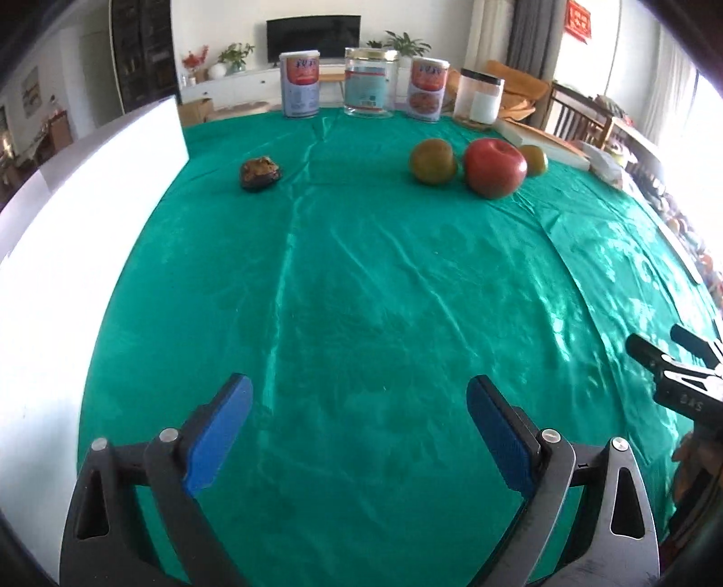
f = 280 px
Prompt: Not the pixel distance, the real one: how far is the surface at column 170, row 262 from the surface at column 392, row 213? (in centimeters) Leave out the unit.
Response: 18.6

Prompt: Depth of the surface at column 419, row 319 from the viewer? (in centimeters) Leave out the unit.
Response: 16.2

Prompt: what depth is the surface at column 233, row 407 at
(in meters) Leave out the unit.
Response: 0.091

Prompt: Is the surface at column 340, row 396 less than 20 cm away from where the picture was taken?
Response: yes

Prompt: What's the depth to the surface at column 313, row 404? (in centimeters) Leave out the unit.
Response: 12.9

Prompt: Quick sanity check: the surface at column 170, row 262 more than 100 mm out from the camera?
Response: yes

